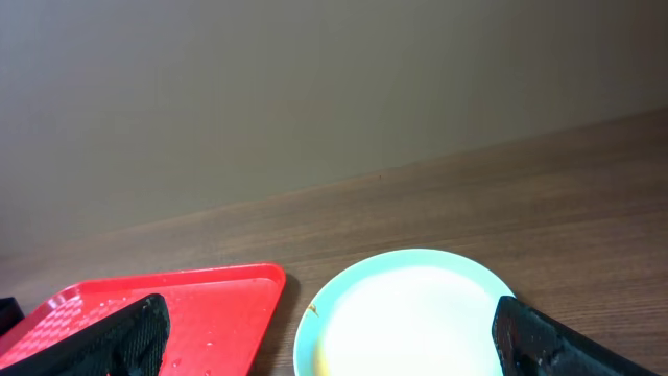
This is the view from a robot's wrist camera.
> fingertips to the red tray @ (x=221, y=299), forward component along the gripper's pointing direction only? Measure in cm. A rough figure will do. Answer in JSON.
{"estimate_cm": 24}
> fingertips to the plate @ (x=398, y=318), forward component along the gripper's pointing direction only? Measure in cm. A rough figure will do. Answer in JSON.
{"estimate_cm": 16}
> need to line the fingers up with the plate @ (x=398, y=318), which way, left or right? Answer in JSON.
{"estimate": "right"}
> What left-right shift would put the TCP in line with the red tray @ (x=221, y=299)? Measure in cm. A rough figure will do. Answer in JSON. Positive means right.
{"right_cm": -13}
